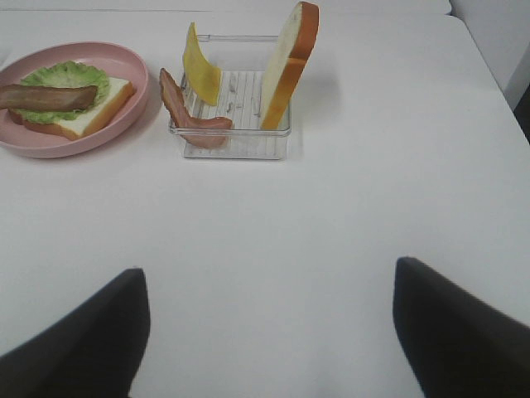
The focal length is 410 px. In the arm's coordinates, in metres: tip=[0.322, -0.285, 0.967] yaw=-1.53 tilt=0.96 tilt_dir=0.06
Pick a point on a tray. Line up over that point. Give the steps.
Tray: at (233, 145)
Going straight down, the gripper lands: below the picture
Offset right in the picture ≈ -0.034 m
Offset up in the picture ≈ 0.255 m
Picture right, in the arm's axes = (cos(yaw), sin(yaw)) = (cos(-1.53), sin(-1.53)) = (0.041, -0.999)
Picture up, in the arm's axes = (-sin(yaw), cos(yaw)) = (0.999, 0.041)
Move = offset right × picture right + offset up × picture up = -0.034 × (0.041, -0.999) + 0.255 × (0.999, 0.041) = (0.253, 0.044) m
New position = tip + move = (0.322, -0.285) + (0.253, 0.044) = (0.575, -0.241) m
Length of the move = √(0.253² + 0.044²) = 0.257 m
Lined up to begin with (within 0.02 m)? 0.257 ≥ 0.02, so no
